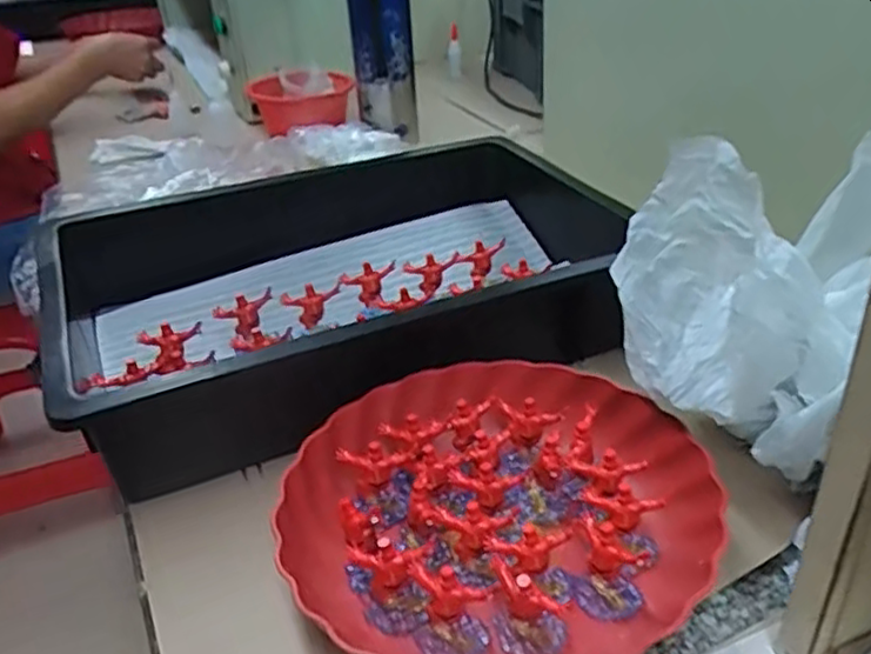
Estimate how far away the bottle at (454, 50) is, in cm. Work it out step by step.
Opposite edges: (453, 21), (453, 78)
Real size ≈ 9.5 cm
Size in the image = 78 − 21 = 57 px
Focal length ≈ 770 px
Distance = focal length × real size ÷ size in the image = 770 × 9.5 ÷ 57 = 128.3 cm
